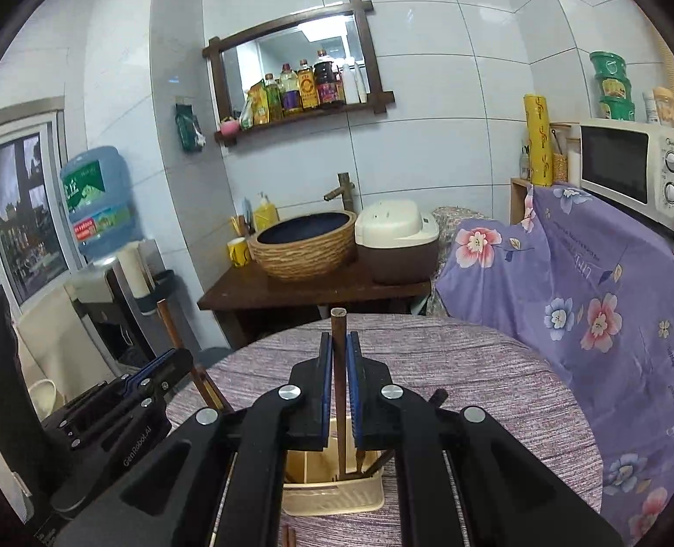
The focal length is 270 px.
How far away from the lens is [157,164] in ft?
2.369

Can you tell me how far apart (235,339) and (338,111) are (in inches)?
38.22

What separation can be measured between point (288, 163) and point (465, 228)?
769 mm

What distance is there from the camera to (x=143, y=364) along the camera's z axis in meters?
0.814

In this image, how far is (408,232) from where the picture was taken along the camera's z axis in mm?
661

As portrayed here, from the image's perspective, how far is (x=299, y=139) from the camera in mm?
1025

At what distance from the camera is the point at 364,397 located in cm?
7.3

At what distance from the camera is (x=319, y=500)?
200 mm

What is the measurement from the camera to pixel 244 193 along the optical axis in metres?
1.158

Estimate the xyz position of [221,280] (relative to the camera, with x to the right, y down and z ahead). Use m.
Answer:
(-0.470, 0.029, 1.019)

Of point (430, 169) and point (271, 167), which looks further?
point (271, 167)

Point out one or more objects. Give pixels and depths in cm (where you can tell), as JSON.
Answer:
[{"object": "purple woven cloth", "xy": [489, 383], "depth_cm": 37.4}, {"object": "holder", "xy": [334, 491], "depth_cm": 18.3}, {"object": "floral-draped cabinet", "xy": [576, 296]}]

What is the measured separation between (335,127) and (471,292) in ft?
2.684

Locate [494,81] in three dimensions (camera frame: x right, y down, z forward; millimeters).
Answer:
(678, -830, 775)

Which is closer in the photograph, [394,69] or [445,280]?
[445,280]

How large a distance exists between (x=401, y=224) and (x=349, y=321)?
274mm

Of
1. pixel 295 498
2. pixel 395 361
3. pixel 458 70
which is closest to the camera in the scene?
pixel 295 498

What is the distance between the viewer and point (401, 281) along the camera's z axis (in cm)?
73.6
